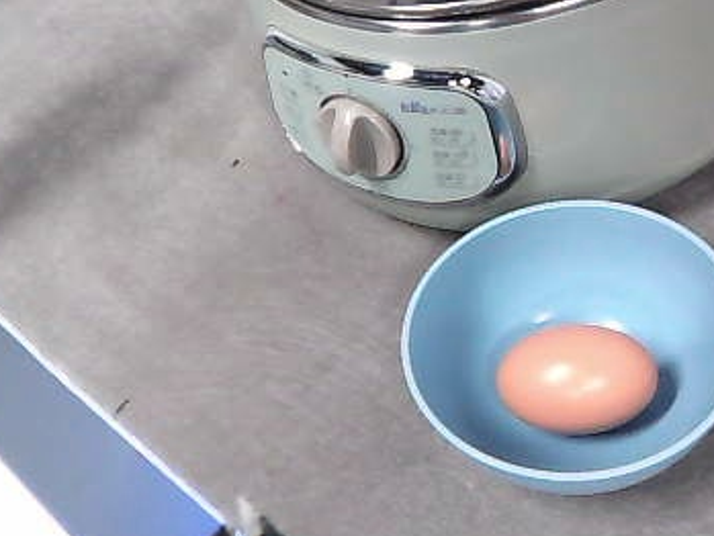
Question: Which way should a virtual pan shift the view, left or right, so that the egg at pixel (571, 379) drifts toward the edge?
Answer: left

Question: Taking x to grow rightward, would the offset dx = x_centre - x_object for the egg at pixel (571, 379) be negative or positive?
Answer: negative

